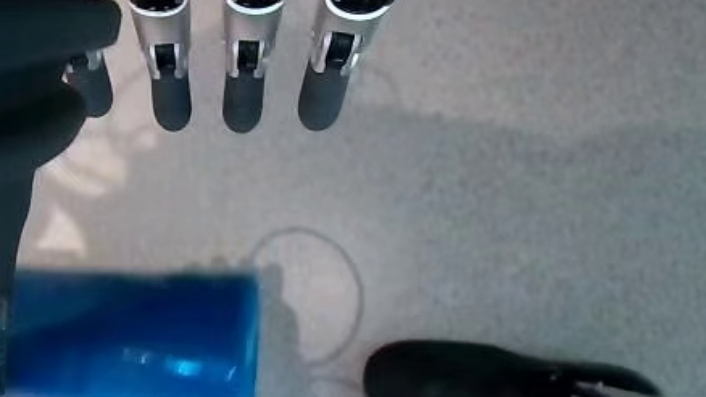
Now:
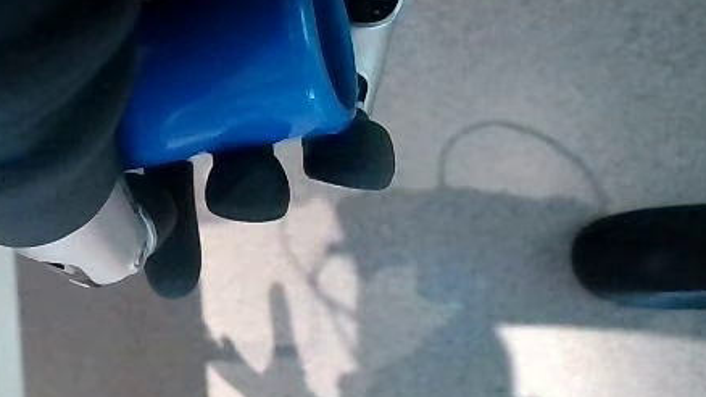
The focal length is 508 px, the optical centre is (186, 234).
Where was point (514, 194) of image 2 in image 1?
[323, 308]
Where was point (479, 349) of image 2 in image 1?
out of view
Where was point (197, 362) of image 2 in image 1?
out of view
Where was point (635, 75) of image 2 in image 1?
[425, 221]
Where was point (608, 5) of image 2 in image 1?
[410, 159]
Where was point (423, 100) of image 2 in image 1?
[255, 204]
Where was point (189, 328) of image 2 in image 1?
out of view
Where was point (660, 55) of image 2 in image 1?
[444, 209]
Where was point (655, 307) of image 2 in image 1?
out of view
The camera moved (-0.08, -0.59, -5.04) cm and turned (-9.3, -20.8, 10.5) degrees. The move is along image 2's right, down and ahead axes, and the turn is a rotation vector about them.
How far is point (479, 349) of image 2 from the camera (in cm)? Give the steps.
Same point in image 1: out of view, so can't triangulate
Depth by eye: about 42.5 cm
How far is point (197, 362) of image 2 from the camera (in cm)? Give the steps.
Same point in image 1: out of view, so can't triangulate
Depth by eye: about 56.4 cm
